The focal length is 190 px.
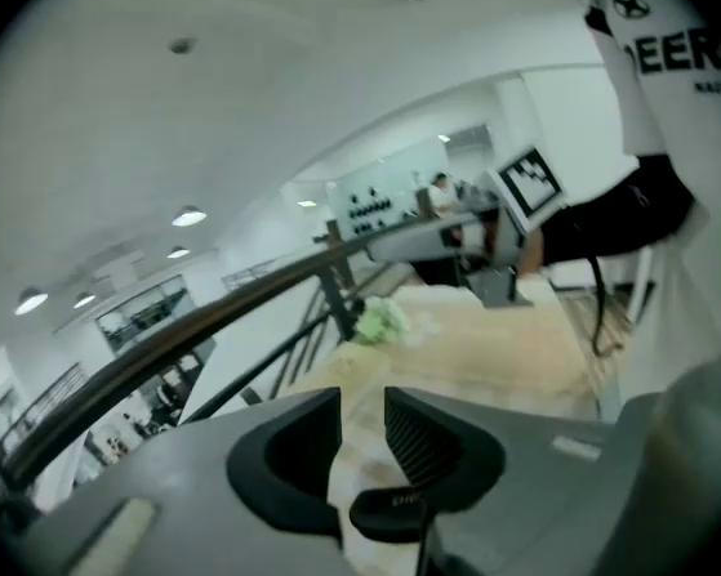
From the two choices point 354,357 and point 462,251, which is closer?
point 462,251

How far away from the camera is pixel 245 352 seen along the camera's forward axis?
1.699m

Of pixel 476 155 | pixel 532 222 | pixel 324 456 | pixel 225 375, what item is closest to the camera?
pixel 324 456

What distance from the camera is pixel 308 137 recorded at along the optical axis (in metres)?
2.101

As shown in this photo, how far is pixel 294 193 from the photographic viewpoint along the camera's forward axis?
3.383m

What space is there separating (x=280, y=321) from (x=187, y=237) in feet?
15.107

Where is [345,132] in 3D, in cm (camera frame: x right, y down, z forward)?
(-17.4, -178.8, 188.4)

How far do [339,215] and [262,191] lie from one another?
194.2cm

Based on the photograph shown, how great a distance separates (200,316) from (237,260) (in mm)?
5312

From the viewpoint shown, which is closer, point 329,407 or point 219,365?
point 329,407

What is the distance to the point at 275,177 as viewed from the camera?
8.762 feet

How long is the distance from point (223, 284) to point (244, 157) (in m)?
3.940

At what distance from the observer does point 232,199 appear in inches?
134.43

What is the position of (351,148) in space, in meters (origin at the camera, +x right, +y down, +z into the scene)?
(-0.182, -2.866, 3.514)

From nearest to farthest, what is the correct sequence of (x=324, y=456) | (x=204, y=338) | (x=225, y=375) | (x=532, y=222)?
(x=324, y=456) → (x=532, y=222) → (x=204, y=338) → (x=225, y=375)

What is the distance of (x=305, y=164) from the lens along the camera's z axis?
232.4cm

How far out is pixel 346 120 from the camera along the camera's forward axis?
5.953ft

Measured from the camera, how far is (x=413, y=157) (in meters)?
3.295

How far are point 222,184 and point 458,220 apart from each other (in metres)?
4.549

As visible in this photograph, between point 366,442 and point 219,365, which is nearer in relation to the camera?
point 366,442

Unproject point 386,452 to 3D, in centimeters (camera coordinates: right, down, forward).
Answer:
(4.2, 26.5, 25.4)

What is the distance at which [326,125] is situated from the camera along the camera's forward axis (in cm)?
193.6

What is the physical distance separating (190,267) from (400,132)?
20.375ft
